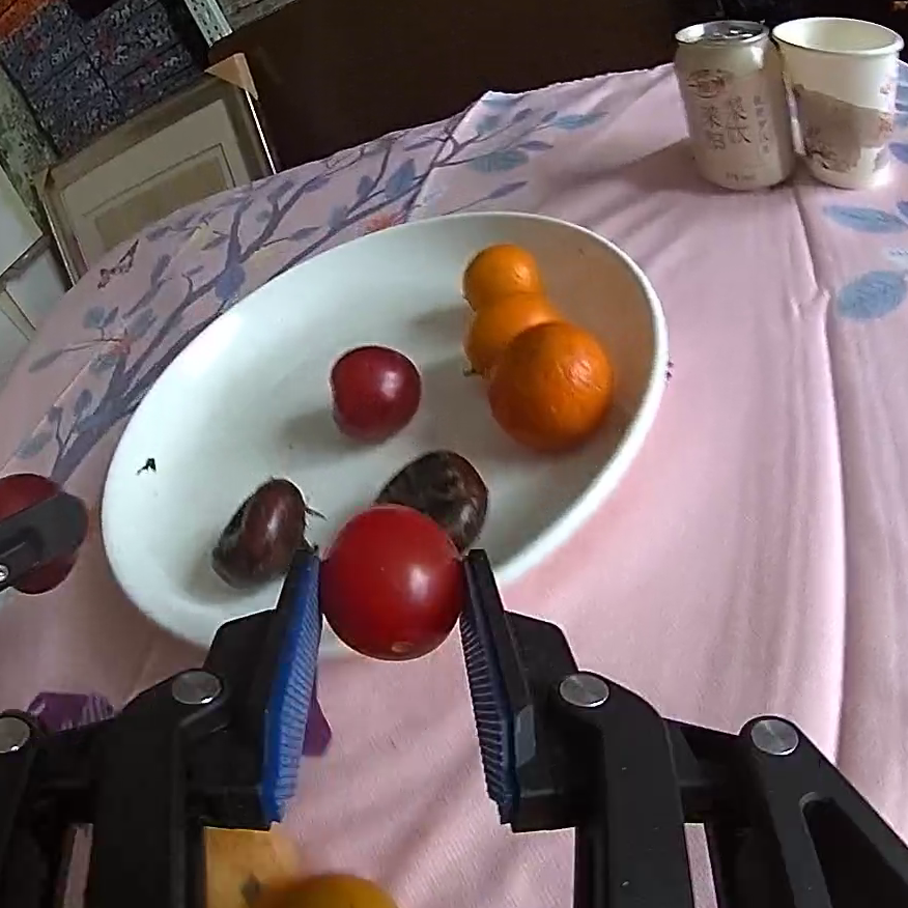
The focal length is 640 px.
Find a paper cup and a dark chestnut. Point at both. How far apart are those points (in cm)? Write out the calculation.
Paper cup: pixel (840, 63), depth ≈ 22.1 cm
Dark chestnut: pixel (436, 485), depth ≈ 21.0 cm
Difference in the image plane ≈ 28.2 cm
Depth difference = 22.1 − 21.0 = 1.1 cm
Total distance = √(difference in the image plane² + depth difference²) = √(28.2² + 1.1²) = 28.2 cm
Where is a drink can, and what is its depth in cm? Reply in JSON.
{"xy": [730, 73], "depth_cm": 26.6}
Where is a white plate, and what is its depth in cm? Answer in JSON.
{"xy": [234, 415], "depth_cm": 33.3}
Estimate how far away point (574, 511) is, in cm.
17.3
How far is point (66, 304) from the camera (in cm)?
63.5
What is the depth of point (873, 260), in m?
0.23
